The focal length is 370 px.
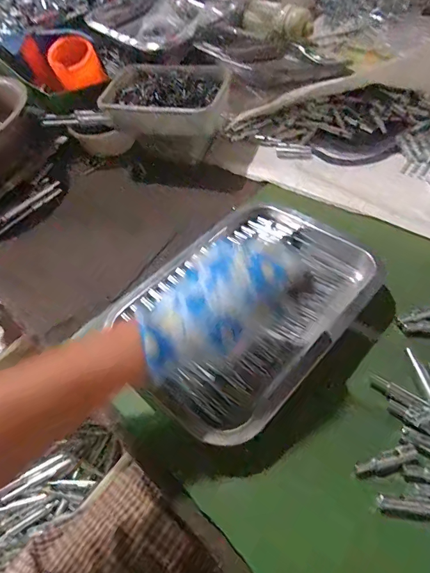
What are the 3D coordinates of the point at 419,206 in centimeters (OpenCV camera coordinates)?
(25.6, -10.1, 46.1)

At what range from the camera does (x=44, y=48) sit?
0.580 m

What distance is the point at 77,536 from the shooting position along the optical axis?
15.78 inches

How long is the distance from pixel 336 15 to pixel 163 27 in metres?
0.422

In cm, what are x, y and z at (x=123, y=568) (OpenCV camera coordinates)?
(-9.1, 28.1, 36.6)

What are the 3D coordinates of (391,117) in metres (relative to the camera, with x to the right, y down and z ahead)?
(0.264, -0.252, 0.549)

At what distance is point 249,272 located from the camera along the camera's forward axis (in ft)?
0.852

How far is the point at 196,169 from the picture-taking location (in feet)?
1.852

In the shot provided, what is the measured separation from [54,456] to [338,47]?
1042mm

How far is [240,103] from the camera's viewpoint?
60.6 centimetres

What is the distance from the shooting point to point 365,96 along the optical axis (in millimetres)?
564

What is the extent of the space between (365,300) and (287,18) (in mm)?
631

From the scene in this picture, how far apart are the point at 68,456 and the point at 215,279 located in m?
0.764

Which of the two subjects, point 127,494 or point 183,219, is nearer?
point 127,494

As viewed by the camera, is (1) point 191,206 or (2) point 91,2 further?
(2) point 91,2

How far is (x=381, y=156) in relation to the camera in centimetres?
52.6

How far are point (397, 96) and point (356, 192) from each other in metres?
0.198

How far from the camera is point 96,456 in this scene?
838mm

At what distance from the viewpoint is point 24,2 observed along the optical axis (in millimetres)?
788

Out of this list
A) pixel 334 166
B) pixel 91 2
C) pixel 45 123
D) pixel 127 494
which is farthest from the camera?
pixel 91 2

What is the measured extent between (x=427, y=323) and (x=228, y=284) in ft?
0.738

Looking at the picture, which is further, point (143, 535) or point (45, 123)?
point (45, 123)

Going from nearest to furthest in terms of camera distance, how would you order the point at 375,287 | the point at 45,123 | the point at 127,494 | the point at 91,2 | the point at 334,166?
the point at 375,287, the point at 127,494, the point at 334,166, the point at 45,123, the point at 91,2
